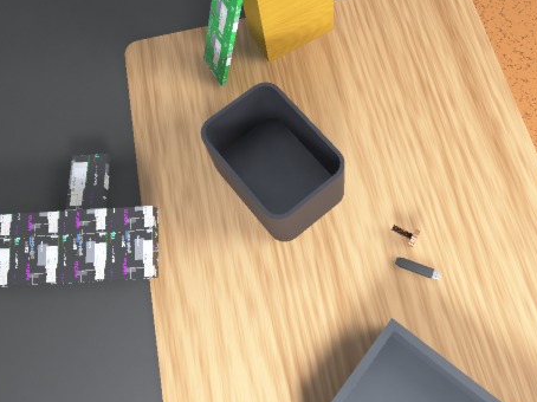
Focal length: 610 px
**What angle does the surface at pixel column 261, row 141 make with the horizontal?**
0°

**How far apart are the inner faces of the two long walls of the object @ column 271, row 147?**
9 cm

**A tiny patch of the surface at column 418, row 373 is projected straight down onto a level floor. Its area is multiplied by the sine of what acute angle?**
90°

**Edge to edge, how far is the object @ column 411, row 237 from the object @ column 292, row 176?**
6 cm

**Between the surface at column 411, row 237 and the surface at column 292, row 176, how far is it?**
15 cm

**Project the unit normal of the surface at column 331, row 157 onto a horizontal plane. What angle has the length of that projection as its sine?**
89°

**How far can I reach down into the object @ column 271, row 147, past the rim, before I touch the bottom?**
7 cm

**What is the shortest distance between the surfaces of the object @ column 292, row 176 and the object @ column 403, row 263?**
9 cm

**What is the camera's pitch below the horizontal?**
69°

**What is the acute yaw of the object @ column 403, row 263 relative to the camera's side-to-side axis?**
23°

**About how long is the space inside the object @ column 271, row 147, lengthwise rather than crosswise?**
13 cm

